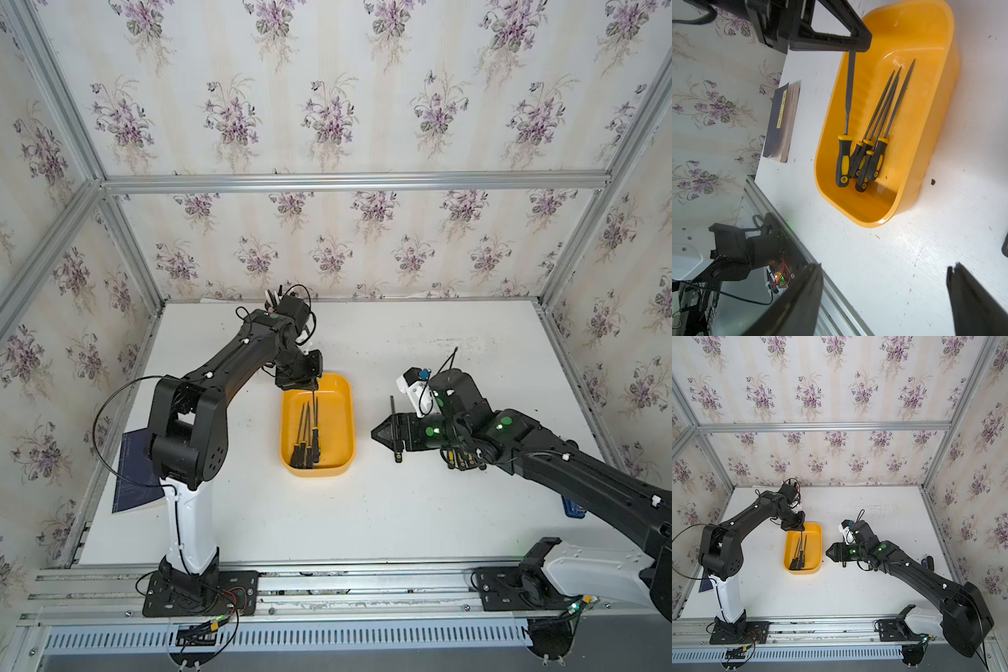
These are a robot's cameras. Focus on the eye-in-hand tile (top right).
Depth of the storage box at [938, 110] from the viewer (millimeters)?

185 mm

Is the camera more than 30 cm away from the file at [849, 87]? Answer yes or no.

no

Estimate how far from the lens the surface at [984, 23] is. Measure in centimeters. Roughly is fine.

19 cm

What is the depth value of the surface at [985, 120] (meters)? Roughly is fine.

0.18 m

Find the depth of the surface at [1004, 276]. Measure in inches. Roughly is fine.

6 in

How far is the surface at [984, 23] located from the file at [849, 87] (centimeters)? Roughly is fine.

17 cm

